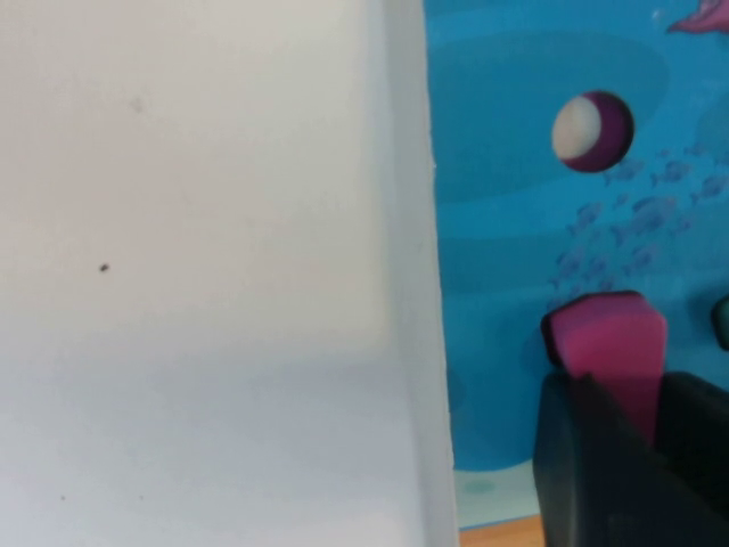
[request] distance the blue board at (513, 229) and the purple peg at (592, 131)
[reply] 1.9 centimetres.
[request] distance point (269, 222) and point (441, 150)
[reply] 3.2 centimetres.
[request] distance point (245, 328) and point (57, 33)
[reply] 5.7 centimetres.
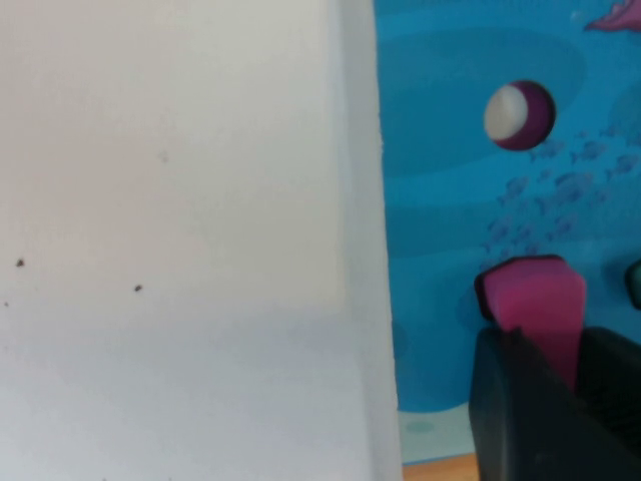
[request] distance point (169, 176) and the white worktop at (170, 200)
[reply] 0.5 centimetres.
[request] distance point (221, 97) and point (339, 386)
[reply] 6.4 centimetres.
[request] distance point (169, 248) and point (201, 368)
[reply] 2.7 centimetres.
